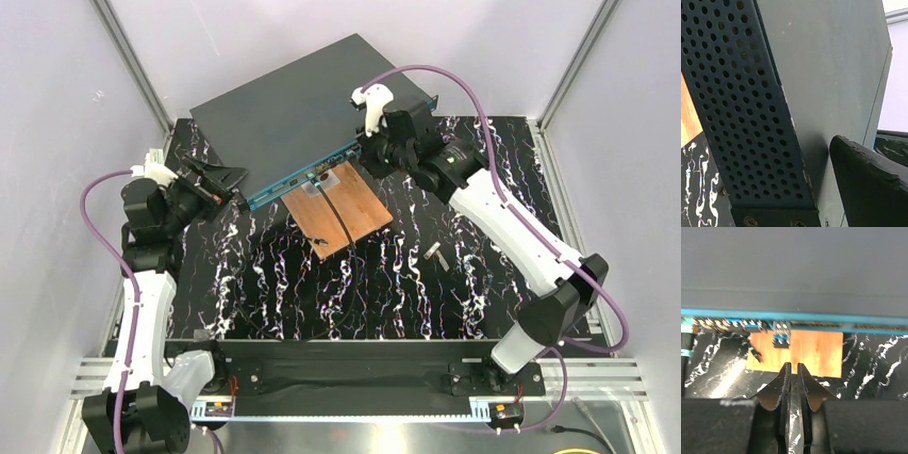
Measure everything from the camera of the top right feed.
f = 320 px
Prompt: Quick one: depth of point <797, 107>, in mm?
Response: 129 millimeters.

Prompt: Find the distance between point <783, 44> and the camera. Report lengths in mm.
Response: 125 millimeters.

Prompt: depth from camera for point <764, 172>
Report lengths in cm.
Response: 14 centimeters.

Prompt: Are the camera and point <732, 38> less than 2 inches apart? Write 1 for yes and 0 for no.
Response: 0

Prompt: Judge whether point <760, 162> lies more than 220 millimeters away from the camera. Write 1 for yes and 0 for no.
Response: 0

